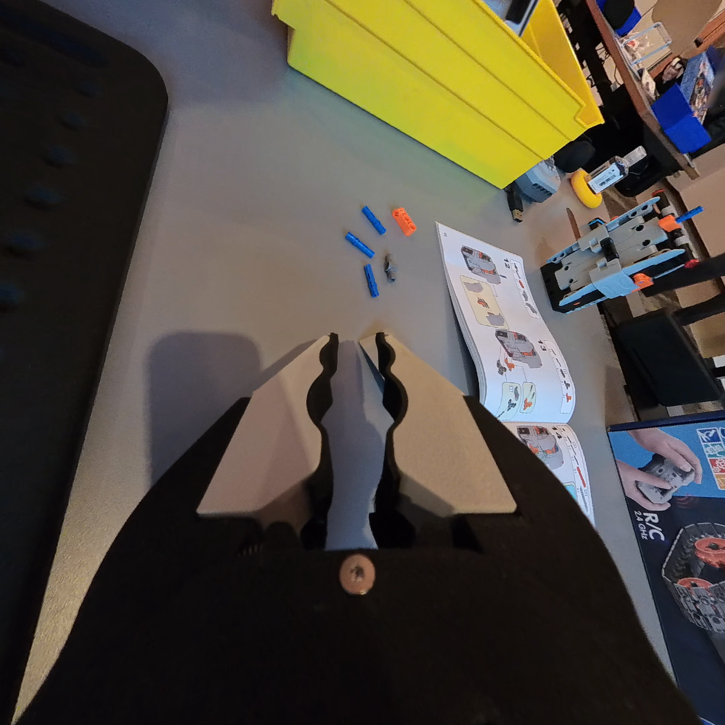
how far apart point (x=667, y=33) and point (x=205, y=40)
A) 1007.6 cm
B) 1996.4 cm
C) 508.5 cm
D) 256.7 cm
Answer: D) 256.7 cm
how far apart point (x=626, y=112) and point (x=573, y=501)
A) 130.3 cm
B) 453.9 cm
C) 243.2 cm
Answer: C) 243.2 cm
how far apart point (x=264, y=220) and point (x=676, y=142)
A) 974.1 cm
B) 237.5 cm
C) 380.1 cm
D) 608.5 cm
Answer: B) 237.5 cm
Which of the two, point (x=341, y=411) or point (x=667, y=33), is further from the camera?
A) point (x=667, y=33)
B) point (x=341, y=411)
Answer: A) point (x=667, y=33)
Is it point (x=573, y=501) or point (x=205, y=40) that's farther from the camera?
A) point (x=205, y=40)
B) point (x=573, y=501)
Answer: A) point (x=205, y=40)
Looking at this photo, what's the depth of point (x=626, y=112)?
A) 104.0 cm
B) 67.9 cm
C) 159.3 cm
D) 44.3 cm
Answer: C) 159.3 cm
